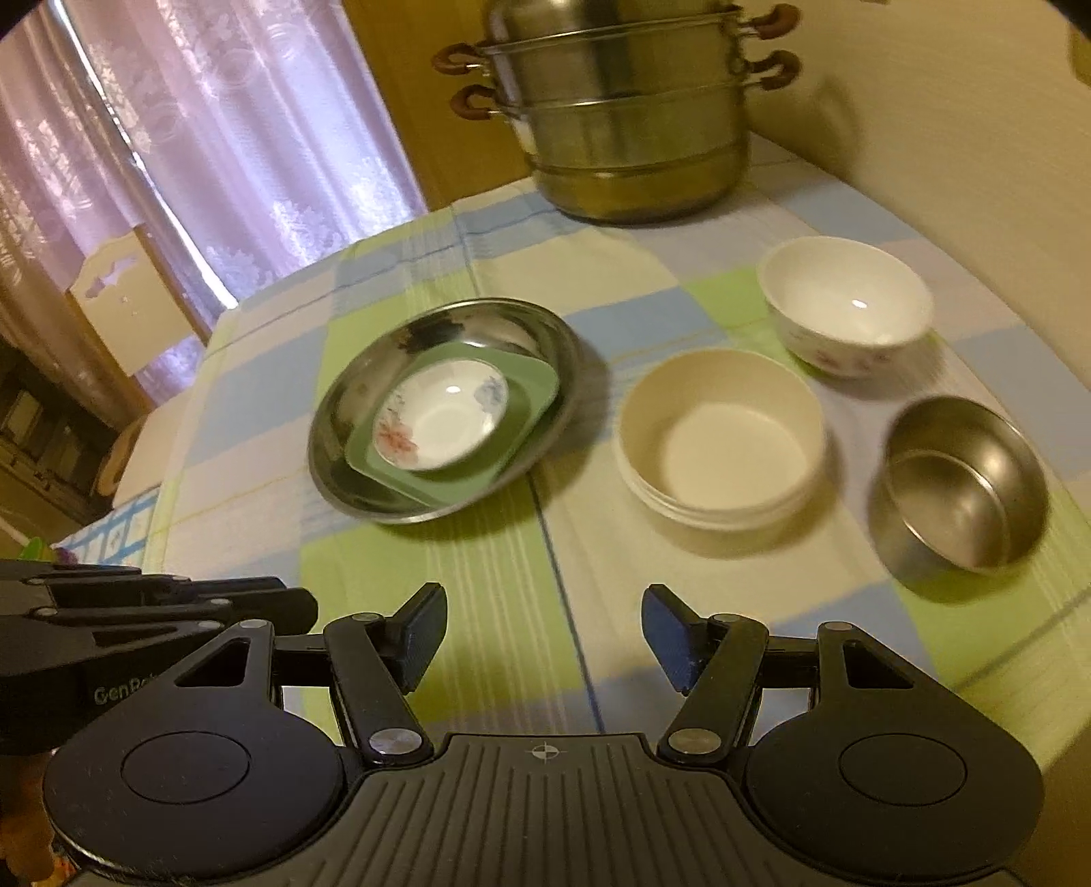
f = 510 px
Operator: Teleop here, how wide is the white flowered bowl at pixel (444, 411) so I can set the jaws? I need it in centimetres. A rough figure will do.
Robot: Best guess: 11 cm.
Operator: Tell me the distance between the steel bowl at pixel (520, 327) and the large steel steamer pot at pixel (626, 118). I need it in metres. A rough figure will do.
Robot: Approximately 0.23 m.
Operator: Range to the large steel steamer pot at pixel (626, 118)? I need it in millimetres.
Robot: The camera is 383 mm from the large steel steamer pot at pixel (626, 118).
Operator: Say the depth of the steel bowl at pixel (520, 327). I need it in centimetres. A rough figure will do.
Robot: Its depth is about 39 cm.
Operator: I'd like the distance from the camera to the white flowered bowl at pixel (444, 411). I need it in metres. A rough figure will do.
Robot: Its depth is about 0.38 m.
